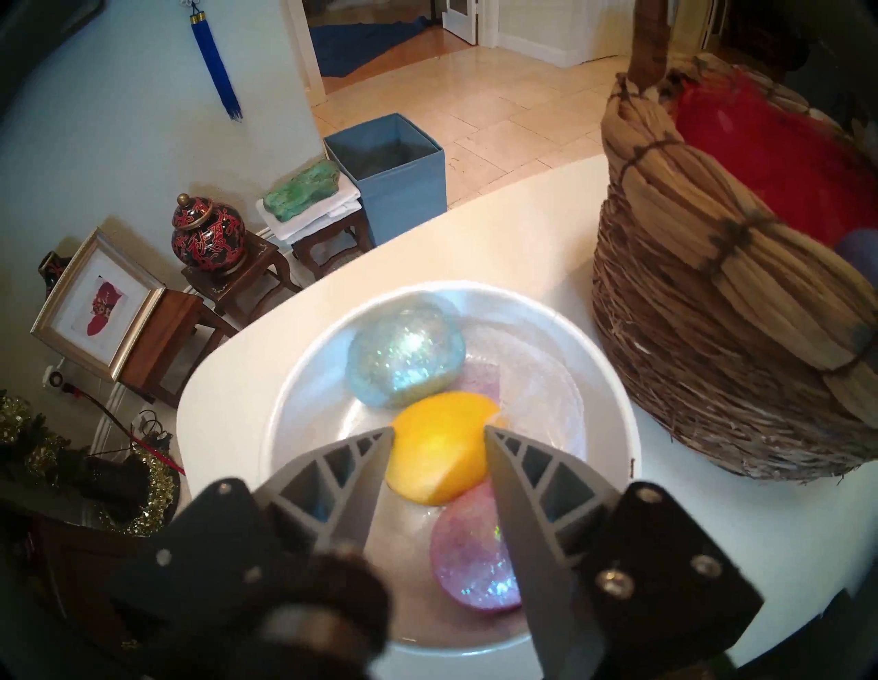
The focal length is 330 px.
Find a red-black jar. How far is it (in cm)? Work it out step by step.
Location: (208, 233)
Edges: (172, 231), (246, 245)
Size in the image = sqrt((246 - 172)^2 + (245 - 231)^2) = 75 px
Actual size ≈ 20.2 cm
Distance = focal length * actual size / size in the image = 330 * 20.2 / 75 = 88.9 cm
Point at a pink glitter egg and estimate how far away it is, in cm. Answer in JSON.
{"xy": [471, 561], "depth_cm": 10.0}
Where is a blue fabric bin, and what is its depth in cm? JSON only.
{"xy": [394, 186], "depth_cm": 107.6}
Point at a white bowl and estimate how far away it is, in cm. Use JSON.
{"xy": [614, 395], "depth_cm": 12.0}
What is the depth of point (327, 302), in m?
0.22
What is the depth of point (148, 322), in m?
0.82
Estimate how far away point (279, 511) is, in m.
0.08
